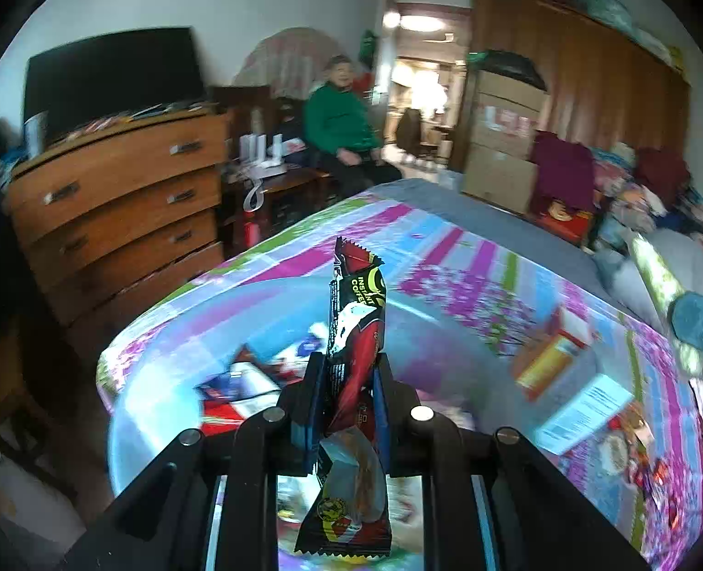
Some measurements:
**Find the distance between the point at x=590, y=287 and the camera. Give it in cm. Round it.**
Approximately 72 cm.

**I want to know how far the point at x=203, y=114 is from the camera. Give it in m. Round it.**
The camera is 0.79 m from the point at x=203, y=114.

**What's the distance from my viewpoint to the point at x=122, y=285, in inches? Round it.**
The camera is 31 in from the point at x=122, y=285.

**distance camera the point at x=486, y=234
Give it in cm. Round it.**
About 87 cm from the camera.

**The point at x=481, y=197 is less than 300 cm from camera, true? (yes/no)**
yes

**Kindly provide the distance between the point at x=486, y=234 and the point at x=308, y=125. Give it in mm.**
About 1186 mm, straight-line.

